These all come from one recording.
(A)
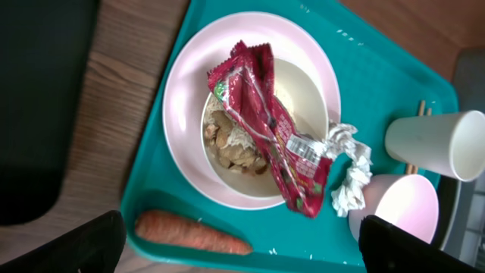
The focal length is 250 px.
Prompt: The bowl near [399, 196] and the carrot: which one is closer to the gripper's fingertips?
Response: the carrot

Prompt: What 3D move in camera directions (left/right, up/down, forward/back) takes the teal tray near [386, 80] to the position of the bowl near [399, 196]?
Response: right 1.1cm, down 15.2cm and back 0.9cm

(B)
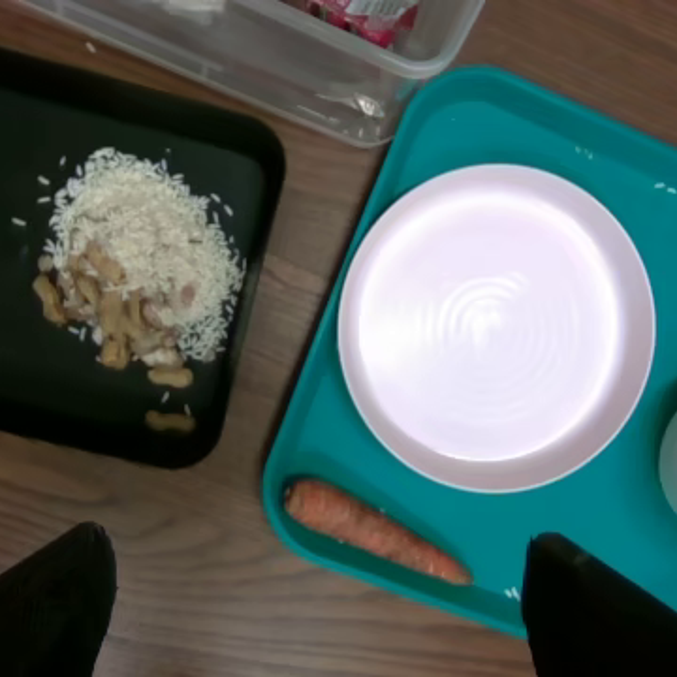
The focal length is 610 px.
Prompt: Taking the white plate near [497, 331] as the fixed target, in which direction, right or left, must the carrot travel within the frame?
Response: right

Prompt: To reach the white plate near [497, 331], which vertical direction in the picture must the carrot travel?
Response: up

